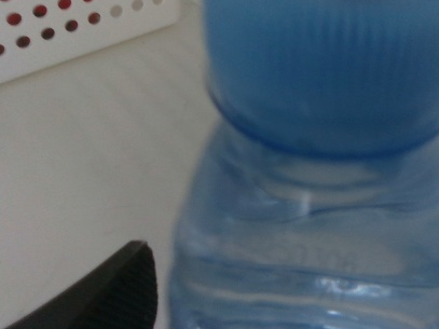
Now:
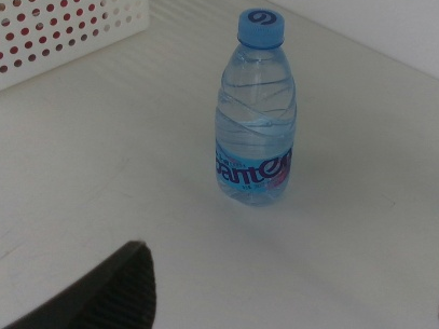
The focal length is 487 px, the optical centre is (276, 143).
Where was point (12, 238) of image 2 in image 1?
out of view
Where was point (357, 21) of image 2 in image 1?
out of view
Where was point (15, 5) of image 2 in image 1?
out of view
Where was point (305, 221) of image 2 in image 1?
out of view
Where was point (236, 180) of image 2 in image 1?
out of view
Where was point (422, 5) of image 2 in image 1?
out of view
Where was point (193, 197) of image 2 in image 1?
out of view
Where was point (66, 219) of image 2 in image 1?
out of view
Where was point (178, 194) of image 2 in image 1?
out of view
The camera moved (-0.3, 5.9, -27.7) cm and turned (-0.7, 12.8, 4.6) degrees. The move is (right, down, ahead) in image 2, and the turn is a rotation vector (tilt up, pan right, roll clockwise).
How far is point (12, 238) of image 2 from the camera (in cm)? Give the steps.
In image 1: out of view, so can't triangulate
Estimated depth ≈ 37.8 cm
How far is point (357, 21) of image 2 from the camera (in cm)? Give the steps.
In image 1: out of view, so can't triangulate
Estimated depth ≈ 61.0 cm
